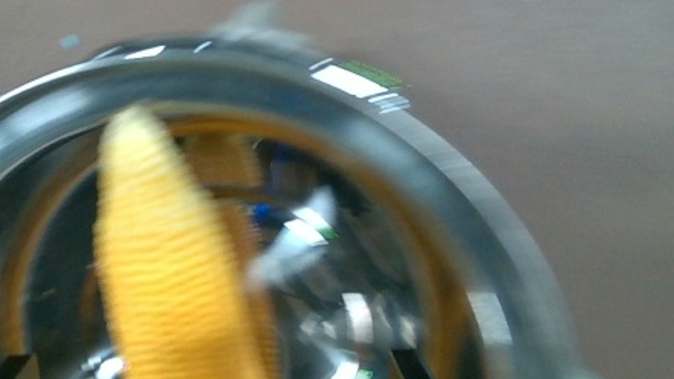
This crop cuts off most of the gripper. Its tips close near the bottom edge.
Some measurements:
Measured against the claw, the corn at x=184, y=327 lies left.
Along the gripper's pointing direction, the corn at x=184, y=327 lies ahead of the fingertips by 2.2 cm.
